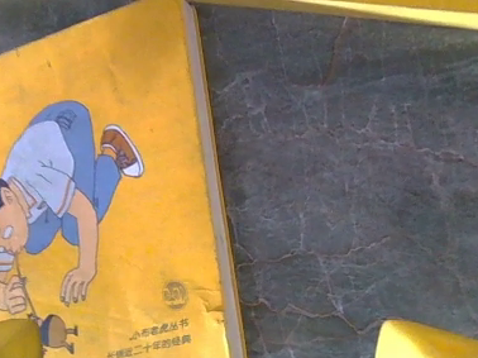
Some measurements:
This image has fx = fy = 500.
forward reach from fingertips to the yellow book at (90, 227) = 8.4 cm
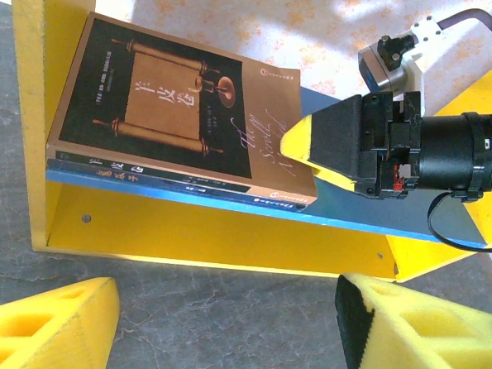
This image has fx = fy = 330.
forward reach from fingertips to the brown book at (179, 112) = 18.5 cm
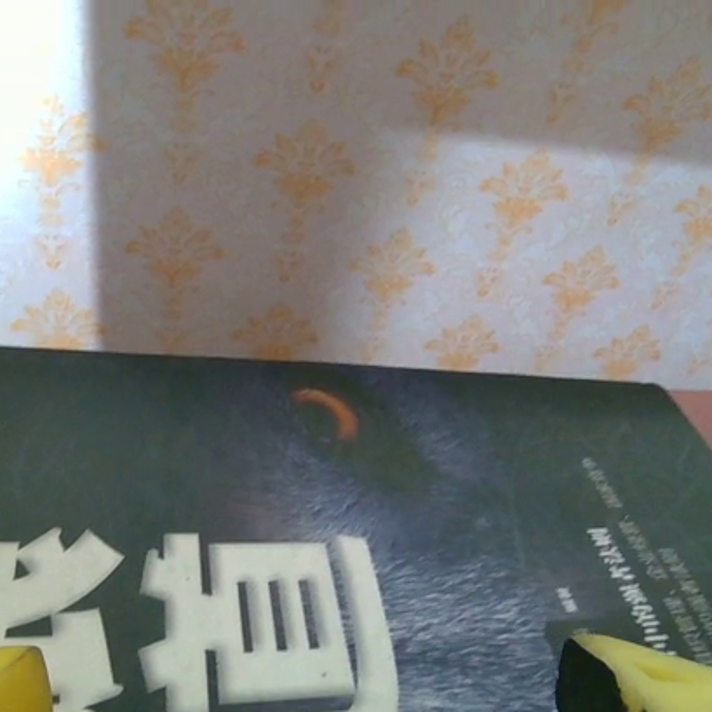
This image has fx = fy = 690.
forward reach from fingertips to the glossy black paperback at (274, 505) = 4.8 cm
